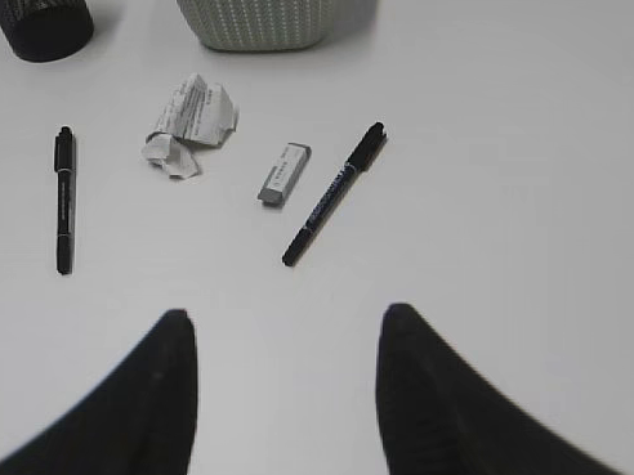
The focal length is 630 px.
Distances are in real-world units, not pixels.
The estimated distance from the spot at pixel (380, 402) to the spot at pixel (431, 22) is 19.3 inches.
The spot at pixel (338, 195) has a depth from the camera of 17.0 inches.
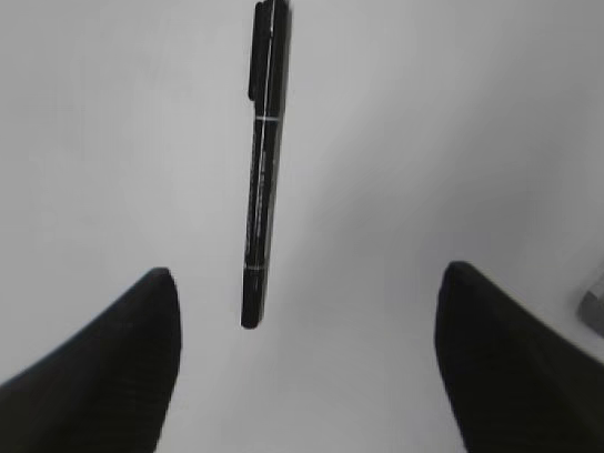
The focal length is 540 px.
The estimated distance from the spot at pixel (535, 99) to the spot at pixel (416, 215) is 2.6 inches.
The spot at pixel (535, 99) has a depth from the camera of 8.4 inches.
